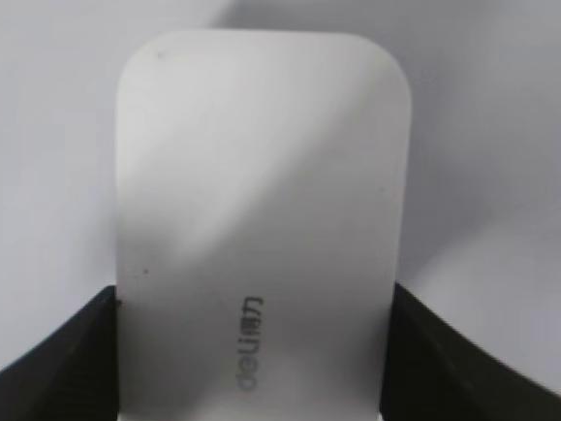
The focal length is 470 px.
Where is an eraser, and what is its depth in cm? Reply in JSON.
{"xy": [256, 223], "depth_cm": 9.9}
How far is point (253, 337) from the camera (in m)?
0.10
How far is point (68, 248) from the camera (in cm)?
16.5
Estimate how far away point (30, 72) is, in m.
0.15
